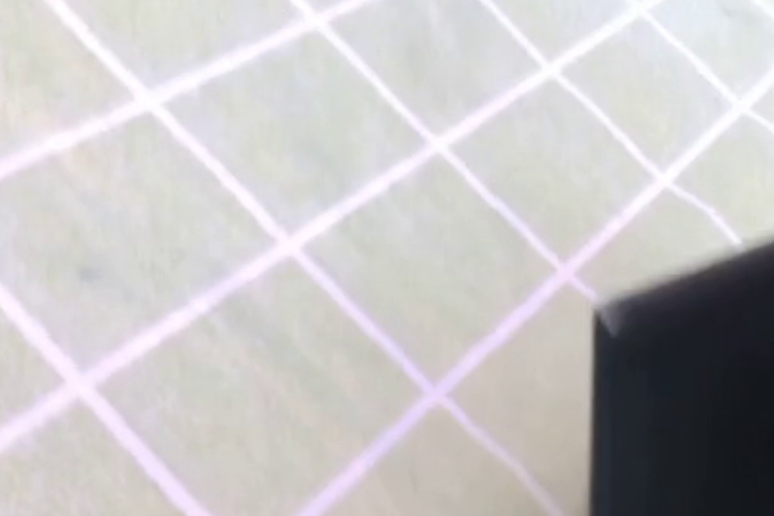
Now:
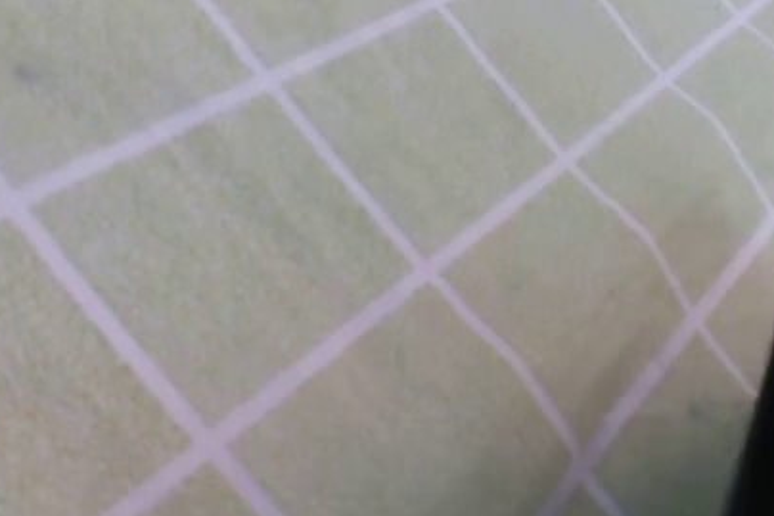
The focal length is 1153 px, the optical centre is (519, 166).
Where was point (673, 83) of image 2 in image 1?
[671, 183]
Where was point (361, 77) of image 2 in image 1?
[372, 228]
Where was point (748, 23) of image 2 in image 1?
[749, 111]
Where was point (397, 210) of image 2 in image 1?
[408, 342]
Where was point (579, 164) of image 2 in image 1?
[578, 274]
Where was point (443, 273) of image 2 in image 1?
[450, 394]
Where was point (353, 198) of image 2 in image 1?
[368, 338]
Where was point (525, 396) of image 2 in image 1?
[529, 495]
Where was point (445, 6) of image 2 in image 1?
[448, 148]
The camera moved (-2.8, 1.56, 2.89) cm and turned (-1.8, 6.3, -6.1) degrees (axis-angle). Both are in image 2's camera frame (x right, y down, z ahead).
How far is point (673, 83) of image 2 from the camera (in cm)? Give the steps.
Match in image 1: (671, 183)
Lens distortion: small
Corrected for the turn = (671, 183) rotated by (1.8, -6.3, 6.1) degrees = (543, 156)
Shift in x = 543 - 673 = -130 px
Pixels from centre = 543 - 519 = 24 px
Depth = (focal length * move right - pixels from centre * move ahead) / shift = (1153 * (-2.8) - 24 * 2.89) / (-130) = (-3228.4 - 69.36) / (-130) = -3297.76 / (-130) = 25.4 cm
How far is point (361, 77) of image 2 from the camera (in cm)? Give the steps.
Match in image 1: (372, 228)
Lens distortion: small
Corrected for the turn = (372, 228) rotated by (1.8, -6.3, 6.1) degrees = (237, 170)
Shift in x = 237 - 361 = -124 px
Pixels from centre = 237 - 519 = -282 px
Depth = (focal length * move right - pixels from centre * move ahead) / shift = (1153 * (-2.8) - (-282) * 2.89) / (-124) = (-3228.4 - (-814.98)) / (-124) = -2413.42 / (-124) = 19.5 cm
